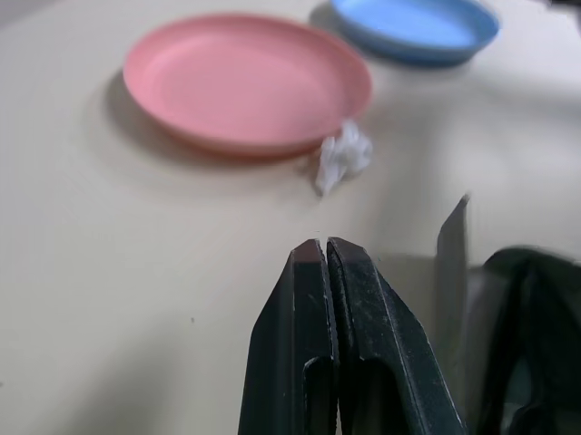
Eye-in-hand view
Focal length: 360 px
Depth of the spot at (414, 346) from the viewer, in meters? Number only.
0.061
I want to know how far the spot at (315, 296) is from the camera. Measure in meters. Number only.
0.068
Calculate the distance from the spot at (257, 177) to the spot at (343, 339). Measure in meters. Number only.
0.184
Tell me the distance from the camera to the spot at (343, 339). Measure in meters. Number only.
0.062
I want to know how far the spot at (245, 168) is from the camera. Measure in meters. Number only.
0.240
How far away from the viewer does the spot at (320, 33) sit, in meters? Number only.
0.319
